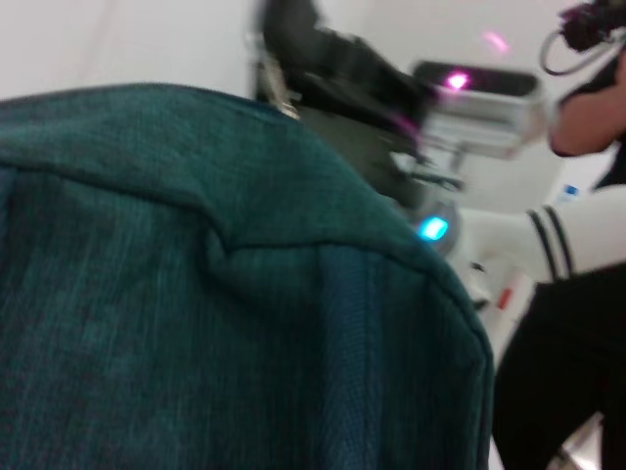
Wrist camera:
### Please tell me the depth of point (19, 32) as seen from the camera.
52.5 centimetres, roughly.

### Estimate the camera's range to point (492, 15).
Depth: 154.8 centimetres.

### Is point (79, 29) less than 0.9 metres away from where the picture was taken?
yes

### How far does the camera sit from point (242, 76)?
102.9 centimetres from the camera.

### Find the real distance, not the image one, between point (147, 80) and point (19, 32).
I get 24.0 centimetres.

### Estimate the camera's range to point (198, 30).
Looks like 81.8 centimetres.

